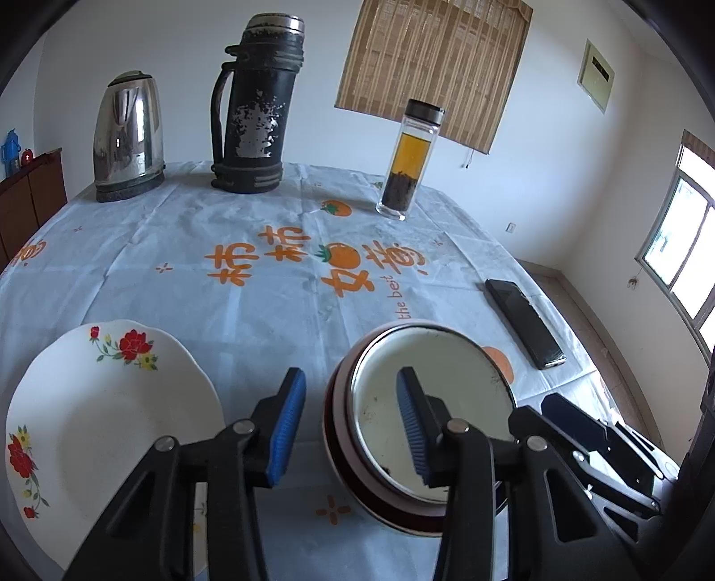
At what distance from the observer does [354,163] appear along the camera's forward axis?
164.8 cm

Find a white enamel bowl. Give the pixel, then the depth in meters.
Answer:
(447, 380), 0.166 meters

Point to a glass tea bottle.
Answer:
(409,161)

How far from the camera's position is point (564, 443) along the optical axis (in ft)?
0.290

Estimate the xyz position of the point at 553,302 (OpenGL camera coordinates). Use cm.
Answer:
(206.6, 2.9, -220.4)

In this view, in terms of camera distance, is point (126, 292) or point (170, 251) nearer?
point (126, 292)

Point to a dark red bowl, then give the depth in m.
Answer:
(380, 505), 0.094 m

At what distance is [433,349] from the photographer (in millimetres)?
166

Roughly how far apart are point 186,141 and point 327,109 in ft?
3.038

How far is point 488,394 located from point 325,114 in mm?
1770

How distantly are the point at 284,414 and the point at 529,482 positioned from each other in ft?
0.267

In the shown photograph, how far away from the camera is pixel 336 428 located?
0.114 m

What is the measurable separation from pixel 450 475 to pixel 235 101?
500 millimetres

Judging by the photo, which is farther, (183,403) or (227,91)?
(227,91)

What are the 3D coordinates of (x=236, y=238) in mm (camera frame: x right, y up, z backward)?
(-141, 84, -314)

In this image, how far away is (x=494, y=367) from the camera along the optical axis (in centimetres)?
15.8

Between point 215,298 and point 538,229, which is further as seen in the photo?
point 538,229

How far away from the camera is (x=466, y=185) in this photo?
182.4 centimetres

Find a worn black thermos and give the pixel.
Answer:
(254, 112)

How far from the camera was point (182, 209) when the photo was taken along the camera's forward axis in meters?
0.347

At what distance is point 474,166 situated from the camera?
1.716m

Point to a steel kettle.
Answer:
(127, 139)
